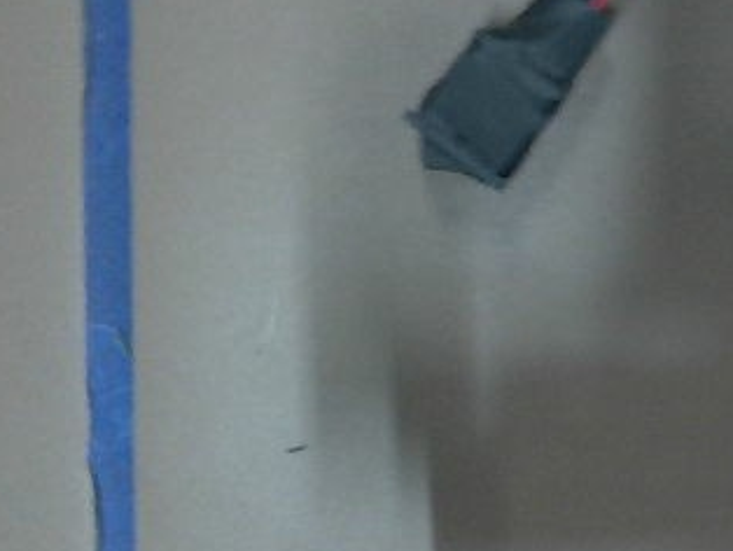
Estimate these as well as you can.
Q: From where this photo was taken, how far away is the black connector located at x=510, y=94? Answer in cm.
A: roughly 18.6 centimetres
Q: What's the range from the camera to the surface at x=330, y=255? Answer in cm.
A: roughly 21.2 centimetres
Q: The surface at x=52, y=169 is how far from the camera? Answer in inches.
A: roughly 8.8 inches
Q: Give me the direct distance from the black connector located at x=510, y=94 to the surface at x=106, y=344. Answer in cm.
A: roughly 9.7 centimetres
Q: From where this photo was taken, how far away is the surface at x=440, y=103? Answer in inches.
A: roughly 7.4 inches
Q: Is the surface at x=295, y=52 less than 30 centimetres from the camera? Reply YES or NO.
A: YES
